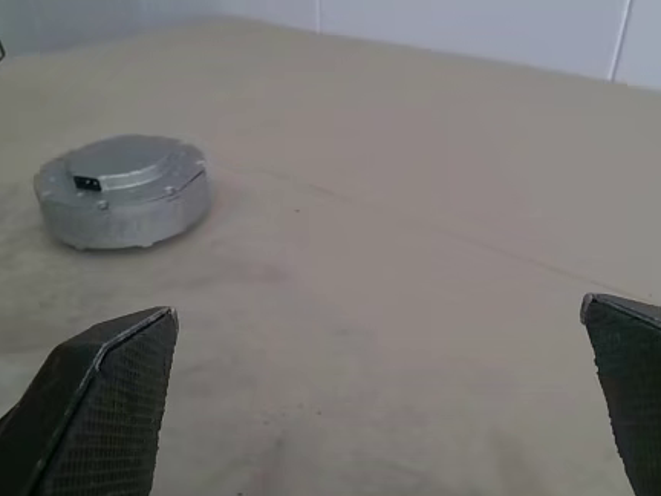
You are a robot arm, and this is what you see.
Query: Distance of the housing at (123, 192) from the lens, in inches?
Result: around 12.0 inches
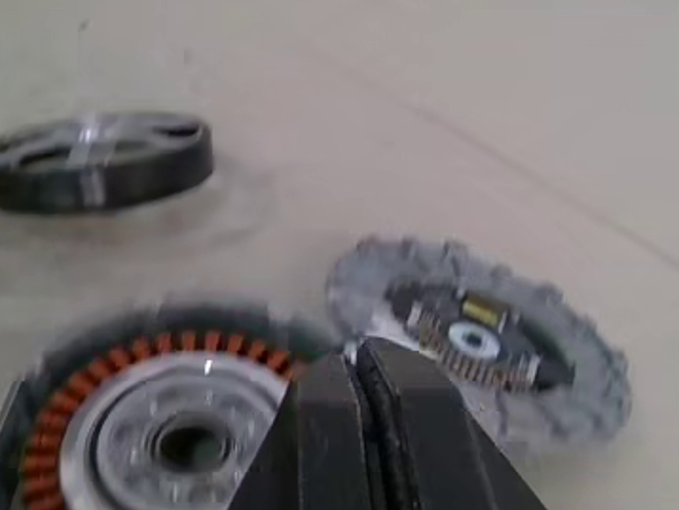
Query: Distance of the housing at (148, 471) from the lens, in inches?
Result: around 6.4 inches
